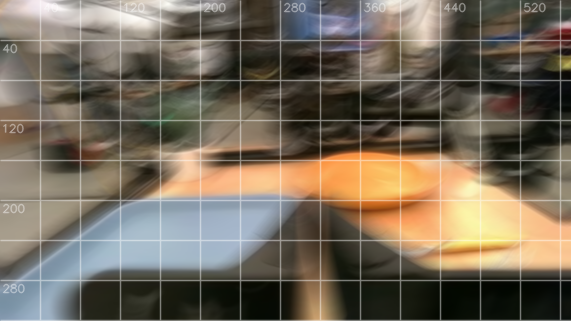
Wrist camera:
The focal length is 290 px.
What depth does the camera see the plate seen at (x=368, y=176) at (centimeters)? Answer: 61.8
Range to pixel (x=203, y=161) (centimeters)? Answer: 70.4
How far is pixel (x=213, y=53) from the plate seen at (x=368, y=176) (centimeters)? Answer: 552.3
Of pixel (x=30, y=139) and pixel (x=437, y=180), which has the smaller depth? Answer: pixel (x=437, y=180)
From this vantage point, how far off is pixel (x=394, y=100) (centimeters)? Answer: 99.9
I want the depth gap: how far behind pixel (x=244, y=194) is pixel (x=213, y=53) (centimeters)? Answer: 493.4
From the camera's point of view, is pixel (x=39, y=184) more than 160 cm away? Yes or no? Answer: Yes.
